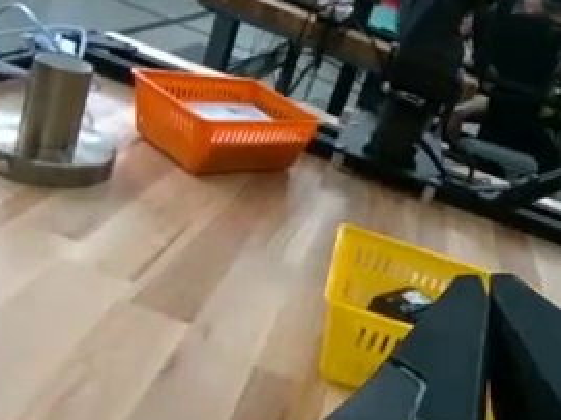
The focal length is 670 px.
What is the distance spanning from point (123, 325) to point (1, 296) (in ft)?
0.211

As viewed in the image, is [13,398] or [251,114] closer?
[13,398]

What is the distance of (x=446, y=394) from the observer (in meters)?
0.065

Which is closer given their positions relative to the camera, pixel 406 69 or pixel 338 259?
pixel 338 259

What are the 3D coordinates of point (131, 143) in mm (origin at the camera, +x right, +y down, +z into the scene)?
(-131, -61, 659)

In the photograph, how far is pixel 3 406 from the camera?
0.336 metres

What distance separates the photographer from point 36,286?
42.6cm

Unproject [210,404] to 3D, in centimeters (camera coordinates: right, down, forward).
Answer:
(-3.5, 10.2, 37.0)

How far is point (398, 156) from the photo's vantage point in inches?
30.49

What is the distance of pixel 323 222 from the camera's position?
2.047 feet

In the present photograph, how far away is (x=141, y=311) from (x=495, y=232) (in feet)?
1.478

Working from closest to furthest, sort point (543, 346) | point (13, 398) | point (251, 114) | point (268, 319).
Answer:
1. point (543, 346)
2. point (13, 398)
3. point (268, 319)
4. point (251, 114)

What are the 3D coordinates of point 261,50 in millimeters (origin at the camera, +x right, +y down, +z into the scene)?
(-56, -549, 2373)

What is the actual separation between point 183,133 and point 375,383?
57.1 centimetres

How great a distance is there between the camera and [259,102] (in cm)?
75.2

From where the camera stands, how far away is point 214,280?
1.590ft

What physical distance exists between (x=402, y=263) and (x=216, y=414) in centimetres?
18.4

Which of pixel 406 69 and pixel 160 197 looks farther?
pixel 406 69

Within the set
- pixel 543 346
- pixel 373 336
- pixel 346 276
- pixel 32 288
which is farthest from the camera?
pixel 346 276

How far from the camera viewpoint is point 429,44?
2.312ft

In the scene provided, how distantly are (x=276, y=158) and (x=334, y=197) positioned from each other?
7.0cm

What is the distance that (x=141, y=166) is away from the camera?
2.027 ft

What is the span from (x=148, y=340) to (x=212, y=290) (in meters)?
0.072
